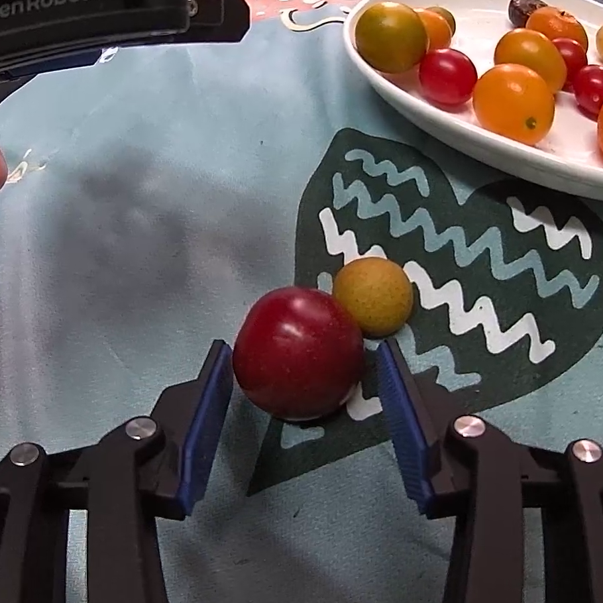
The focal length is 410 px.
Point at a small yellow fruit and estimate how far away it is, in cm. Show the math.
Pixel: (372, 296)
Edges: (349, 261), (403, 325)
Apparent span = sqrt((403 - 349)^2 + (325 - 261)^2) = 84 px
True span ≈ 2.7 cm
Depth = focal length * true span / apparent span = 410 * 2.7 / 84 = 13.2 cm
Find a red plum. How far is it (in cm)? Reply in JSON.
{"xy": [299, 353], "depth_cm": 10.2}
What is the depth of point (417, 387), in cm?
9.4
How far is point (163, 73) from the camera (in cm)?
27.8
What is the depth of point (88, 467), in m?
0.07
